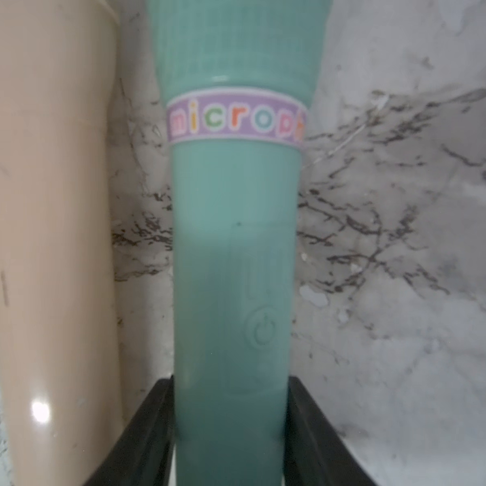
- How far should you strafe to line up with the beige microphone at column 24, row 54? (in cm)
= left 4.7
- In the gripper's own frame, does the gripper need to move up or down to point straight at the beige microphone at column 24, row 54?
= up
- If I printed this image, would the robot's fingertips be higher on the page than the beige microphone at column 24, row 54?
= no
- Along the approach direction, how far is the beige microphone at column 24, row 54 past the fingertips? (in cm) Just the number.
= 1.2
